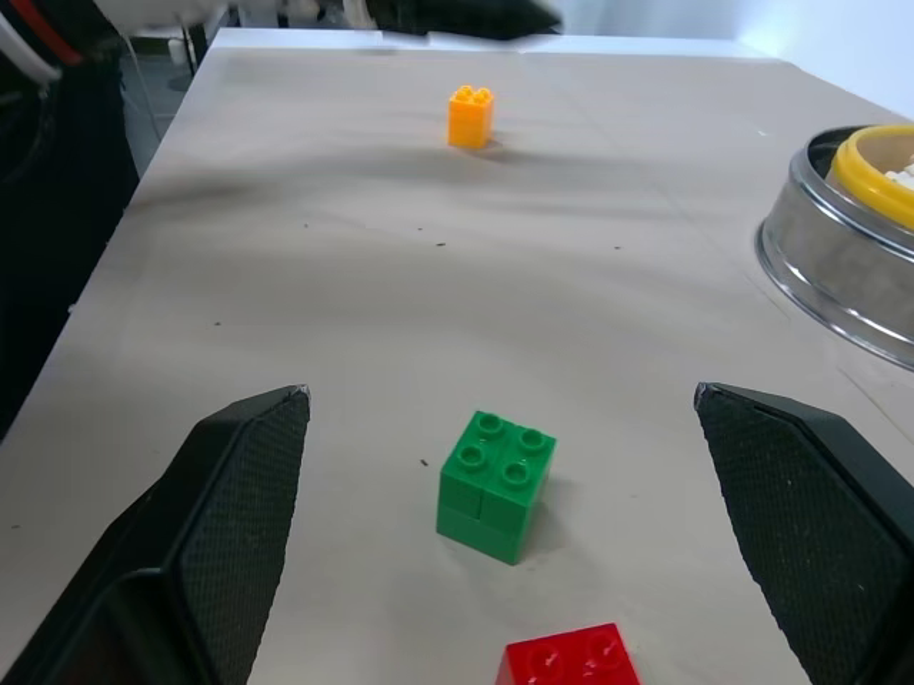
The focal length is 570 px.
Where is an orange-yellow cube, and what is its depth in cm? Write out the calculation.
Location: (471, 106)
Edge pixels: (467, 146), (472, 89)
Span in the image = √((472 - 467)² + (146 - 89)²) = 57 px
Physical span ≈ 4.4 cm
Depth = focal length · physical span / span in the image = 570 · 4.4 / 57 = 44.0 cm
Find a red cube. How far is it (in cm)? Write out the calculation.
Location: (581, 657)
Edge pixels: (504, 654), (627, 654)
Span in the image = 627 - 504 = 123 px
Physical span ≈ 3.1 cm
Depth = focal length · physical span / span in the image = 570 · 3.1 / 123 = 14.4 cm
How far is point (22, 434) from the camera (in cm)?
22.3
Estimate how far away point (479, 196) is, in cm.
39.5
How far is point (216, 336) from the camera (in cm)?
27.3
